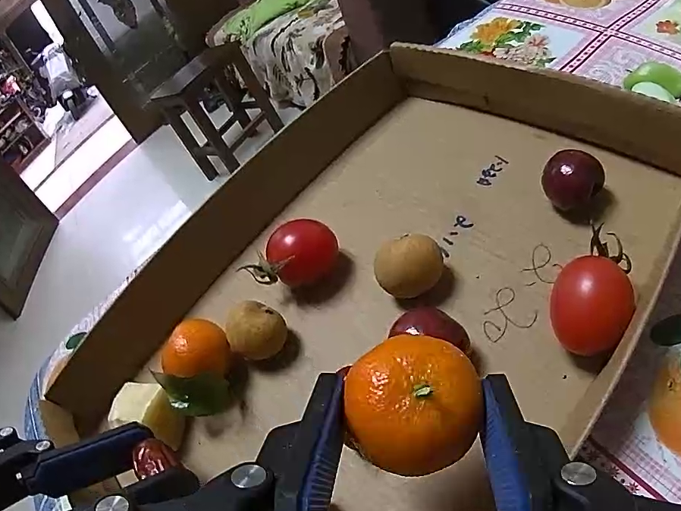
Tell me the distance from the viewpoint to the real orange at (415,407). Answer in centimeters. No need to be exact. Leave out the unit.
10
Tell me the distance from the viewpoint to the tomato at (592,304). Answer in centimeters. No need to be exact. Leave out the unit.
15
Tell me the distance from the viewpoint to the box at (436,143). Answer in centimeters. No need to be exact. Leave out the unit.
26
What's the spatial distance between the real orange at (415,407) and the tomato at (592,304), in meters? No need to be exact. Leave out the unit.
0.08
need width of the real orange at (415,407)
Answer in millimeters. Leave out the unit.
33
